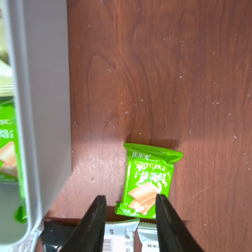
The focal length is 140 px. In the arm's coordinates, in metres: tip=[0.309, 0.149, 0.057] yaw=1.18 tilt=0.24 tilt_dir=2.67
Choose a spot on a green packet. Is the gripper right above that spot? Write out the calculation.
Green packet: at (146, 181)
Where the gripper would land: (133, 176)
Error right in the image ≈ 0.013 m
Error up in the image ≈ -0.005 m
Image right, in the arm's axes = (cos(yaw), sin(yaw)) = (cos(1.18), sin(1.18)) = (0.381, 0.925)
Image up, in the arm's axes = (-sin(yaw), cos(yaw)) = (-0.925, 0.381)
Move = error right · image right + error up · image up = 0.013 · (0.381, 0.925) + (-0.005) · (-0.925, 0.381) = (0.010, 0.010) m
New position = tip + move = (0.309, 0.149) + (0.010, 0.010) = (0.319, 0.159) m
Distance to move = √(0.010² + 0.010²) = 0.014 m
Lined up (within 0.02 m)? 0.014 < 0.02, so yes
